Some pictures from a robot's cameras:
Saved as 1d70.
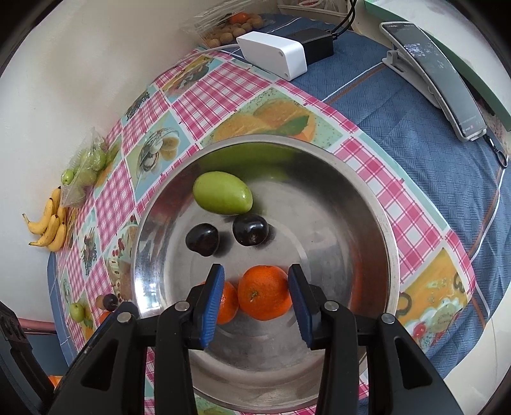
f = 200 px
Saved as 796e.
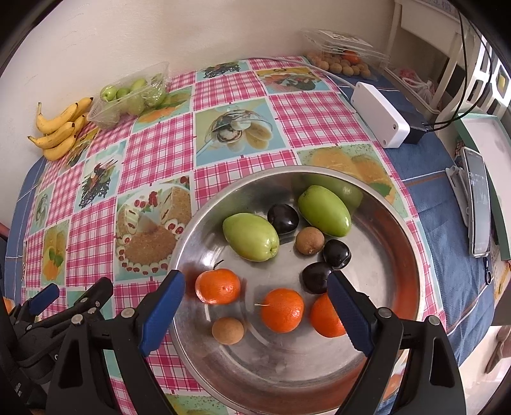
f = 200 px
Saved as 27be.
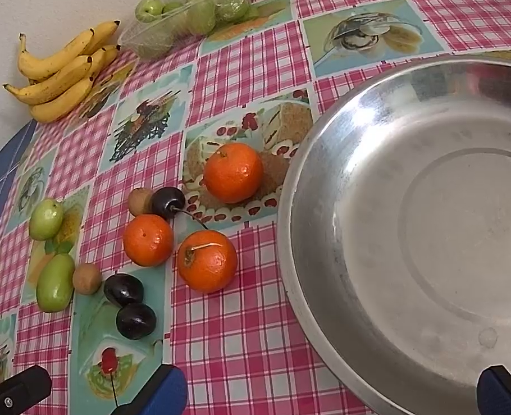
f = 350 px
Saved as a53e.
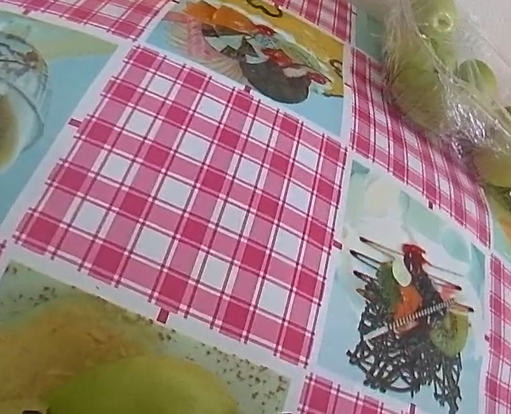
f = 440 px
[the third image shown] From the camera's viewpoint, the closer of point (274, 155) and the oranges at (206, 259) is the oranges at (206, 259).
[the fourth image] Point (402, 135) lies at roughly two hundred seventy-one millimetres from the camera.
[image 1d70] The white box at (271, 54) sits one hundred sixty-nine millimetres from the camera.
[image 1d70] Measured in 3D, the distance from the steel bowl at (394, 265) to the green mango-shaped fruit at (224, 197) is one hundred twenty-nine millimetres.
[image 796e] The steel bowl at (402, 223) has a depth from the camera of one hundred forty-five millimetres.
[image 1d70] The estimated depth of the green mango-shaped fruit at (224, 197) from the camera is one hundred forty-nine millimetres.
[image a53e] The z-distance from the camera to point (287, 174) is two hundred five millimetres.
